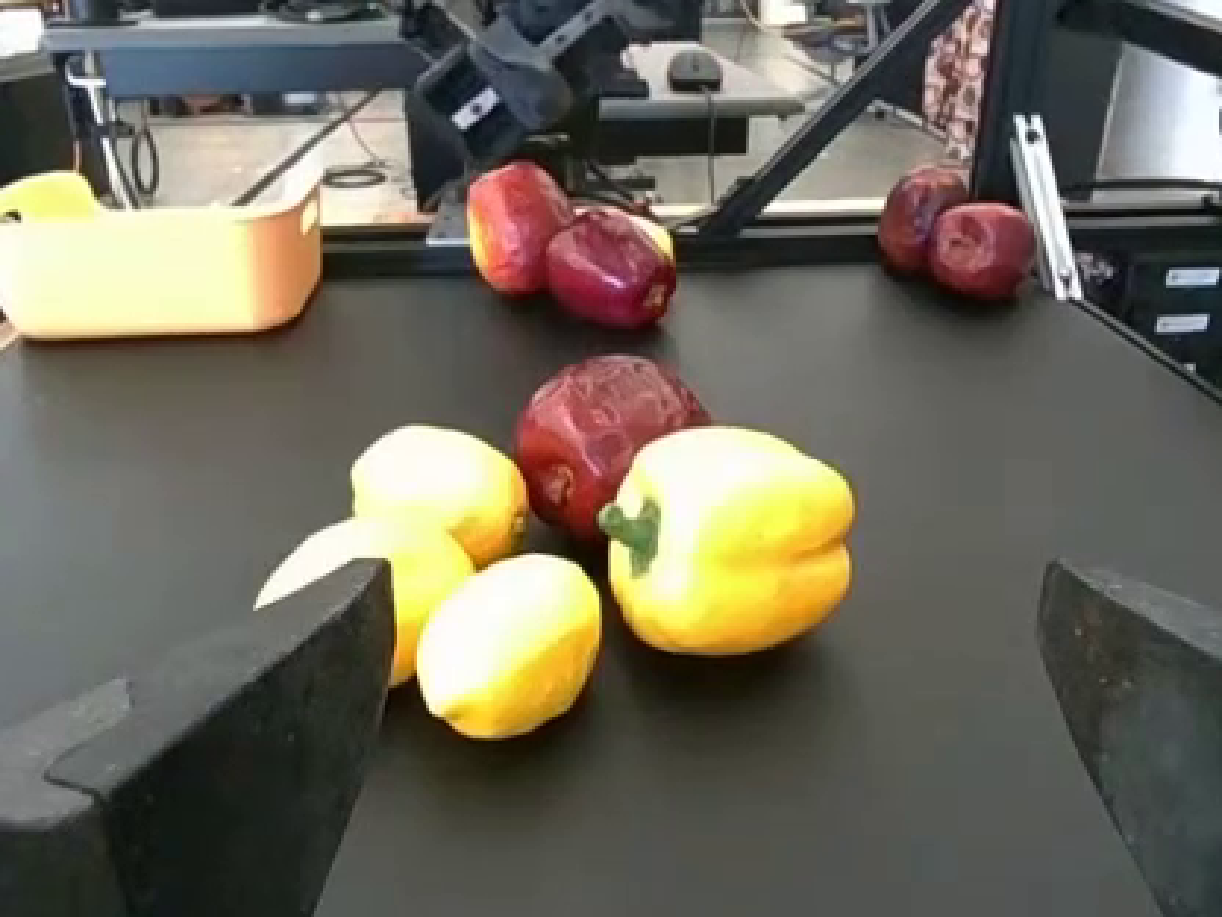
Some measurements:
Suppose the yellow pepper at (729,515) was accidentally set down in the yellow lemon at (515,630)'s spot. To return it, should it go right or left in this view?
right

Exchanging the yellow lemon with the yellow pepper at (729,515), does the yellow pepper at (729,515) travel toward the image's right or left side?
left

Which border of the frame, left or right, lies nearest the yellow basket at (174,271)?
left

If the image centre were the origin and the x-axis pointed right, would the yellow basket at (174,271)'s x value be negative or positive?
negative

